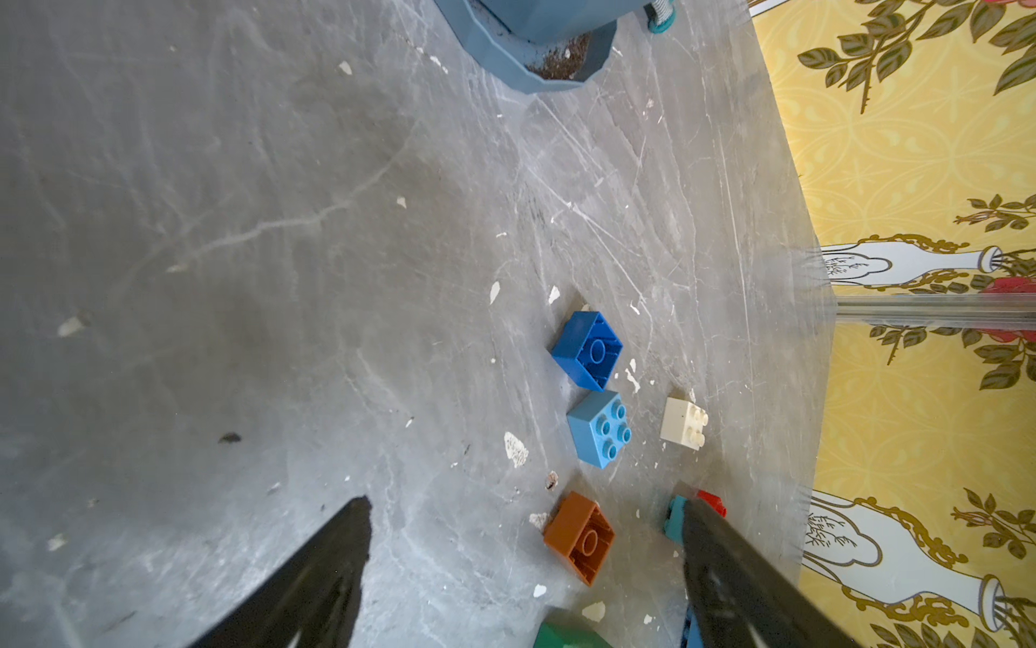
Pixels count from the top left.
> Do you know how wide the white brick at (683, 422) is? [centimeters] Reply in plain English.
The white brick at (683, 422) is approximately 3.4 centimetres in width.
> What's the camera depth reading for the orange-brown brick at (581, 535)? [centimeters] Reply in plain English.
The orange-brown brick at (581, 535) lies at roughly 20.3 centimetres from the camera.
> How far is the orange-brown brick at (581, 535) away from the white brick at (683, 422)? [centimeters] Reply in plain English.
The distance of the orange-brown brick at (581, 535) from the white brick at (683, 422) is about 12.8 centimetres.
